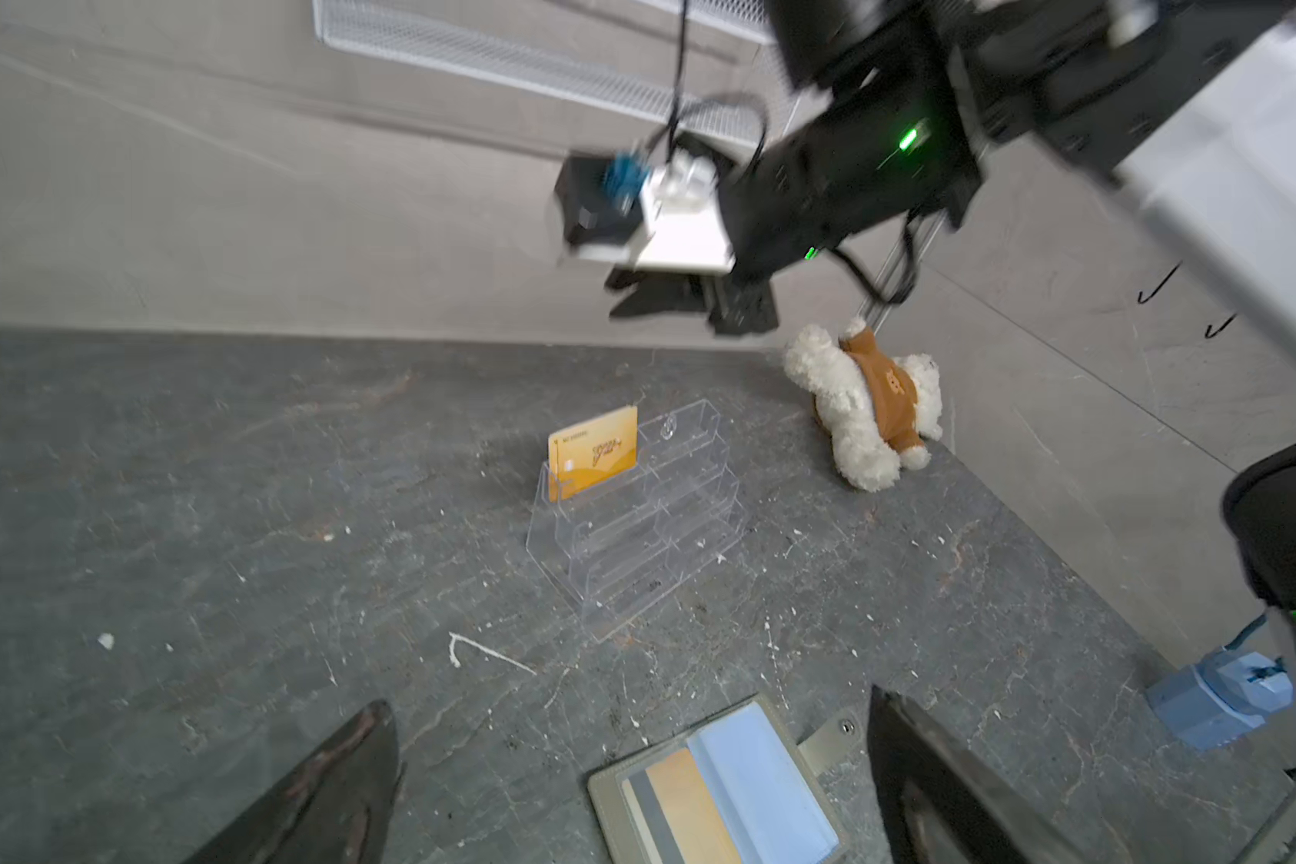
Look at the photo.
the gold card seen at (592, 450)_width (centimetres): 5
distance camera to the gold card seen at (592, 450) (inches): 17
